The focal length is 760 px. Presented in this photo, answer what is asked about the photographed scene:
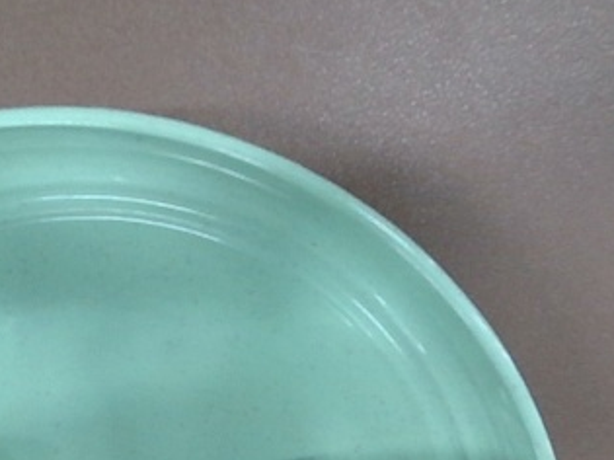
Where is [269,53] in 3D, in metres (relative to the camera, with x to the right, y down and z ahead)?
(-0.008, -0.036, 0.158)

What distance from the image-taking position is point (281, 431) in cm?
16.1

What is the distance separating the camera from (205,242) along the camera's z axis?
15.5cm

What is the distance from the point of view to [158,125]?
0.13 metres

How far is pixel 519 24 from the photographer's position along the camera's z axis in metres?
0.16

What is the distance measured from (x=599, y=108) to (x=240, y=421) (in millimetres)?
101

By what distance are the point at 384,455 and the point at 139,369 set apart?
56 millimetres

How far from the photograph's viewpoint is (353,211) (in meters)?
0.14

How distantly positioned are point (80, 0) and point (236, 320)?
7.3 cm

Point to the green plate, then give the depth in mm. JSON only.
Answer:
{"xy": [488, 388], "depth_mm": 143}

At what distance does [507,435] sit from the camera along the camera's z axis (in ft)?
0.47

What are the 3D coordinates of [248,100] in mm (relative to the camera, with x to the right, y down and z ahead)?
(-12, -26, 159)

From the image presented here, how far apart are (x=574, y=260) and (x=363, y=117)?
0.179 ft

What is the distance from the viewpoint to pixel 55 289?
158 mm

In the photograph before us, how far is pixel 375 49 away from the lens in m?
0.16
